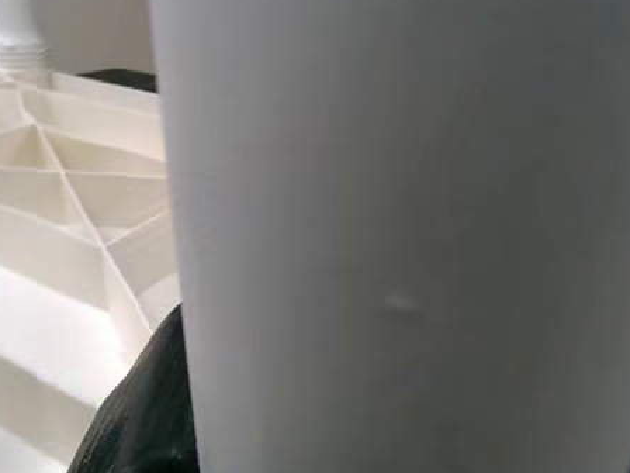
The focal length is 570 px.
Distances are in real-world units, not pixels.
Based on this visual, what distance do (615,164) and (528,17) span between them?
1.4 cm

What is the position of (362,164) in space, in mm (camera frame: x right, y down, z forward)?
(4, -6, 46)

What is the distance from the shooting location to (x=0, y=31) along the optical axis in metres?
0.50

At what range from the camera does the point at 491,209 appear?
4.6 centimetres

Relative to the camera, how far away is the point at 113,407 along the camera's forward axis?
0.219 ft

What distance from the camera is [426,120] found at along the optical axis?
44 millimetres

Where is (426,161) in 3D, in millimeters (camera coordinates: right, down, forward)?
(9, -6, 45)

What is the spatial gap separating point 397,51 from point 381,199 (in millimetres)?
12

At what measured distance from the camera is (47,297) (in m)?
0.24

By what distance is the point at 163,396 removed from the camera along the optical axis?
65mm

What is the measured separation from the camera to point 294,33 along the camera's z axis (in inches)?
1.73

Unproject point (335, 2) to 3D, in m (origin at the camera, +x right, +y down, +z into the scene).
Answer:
(0.002, -0.018, 0.042)

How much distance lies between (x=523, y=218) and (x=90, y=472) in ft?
0.17

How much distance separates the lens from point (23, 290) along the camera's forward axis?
0.805ft

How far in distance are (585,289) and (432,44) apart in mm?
26

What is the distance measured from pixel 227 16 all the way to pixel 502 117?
2.4 centimetres

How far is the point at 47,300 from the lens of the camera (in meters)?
0.24
